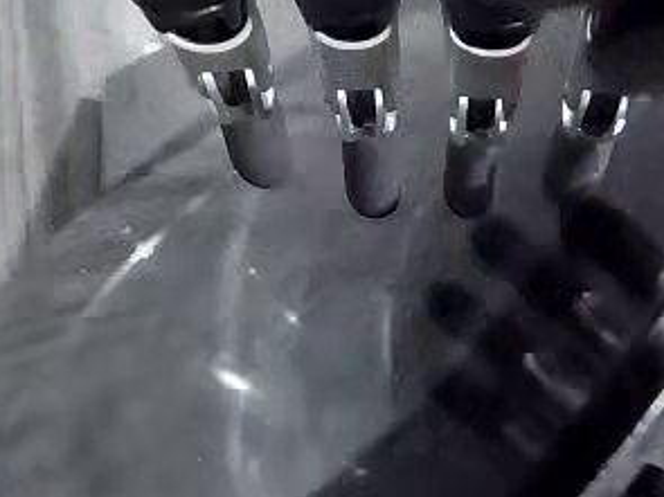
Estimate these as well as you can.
i need the depth for the surface at (x=248, y=151)
Measure in centimeters.
15.0 centimeters
Estimate depth: the surface at (x=363, y=75). Measure in centimeters.
13.2 centimeters
At what distance from the camera does the surface at (x=16, y=86) appear? Measure in centimeters.
68.7 centimeters
Determine whether the surface at (x=262, y=86) is located at a distance greater than 30 centimeters from the camera. (Y/N)
N
Using depth, how far is the surface at (x=262, y=86) from the surface at (x=16, y=86)? Measure in centimeters.
61.4 centimeters
Is the surface at (x=91, y=378) less than 33 centimeters from the camera? (Y/N)
Y
